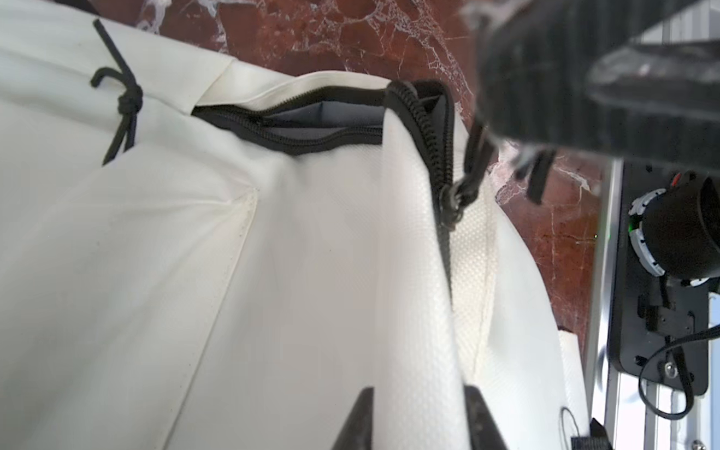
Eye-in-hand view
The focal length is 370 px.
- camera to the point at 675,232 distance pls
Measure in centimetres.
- That's 21.5 cm.
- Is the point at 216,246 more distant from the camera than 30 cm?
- no
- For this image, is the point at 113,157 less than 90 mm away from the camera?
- no
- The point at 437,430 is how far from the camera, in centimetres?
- I'd say 6.2 cm.
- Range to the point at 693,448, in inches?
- That's 8.8 in.
